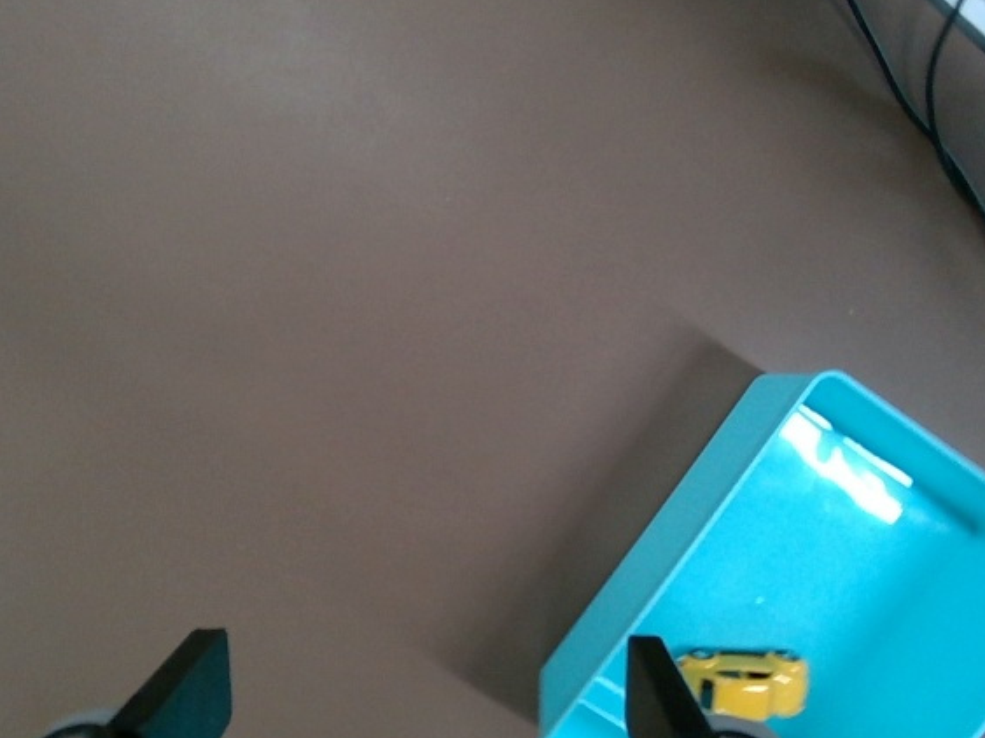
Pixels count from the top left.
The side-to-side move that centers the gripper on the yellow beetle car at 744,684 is 21.6 cm right.
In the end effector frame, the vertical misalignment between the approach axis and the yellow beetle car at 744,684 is 19.3 cm down.
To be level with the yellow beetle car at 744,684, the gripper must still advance 32.5 cm.
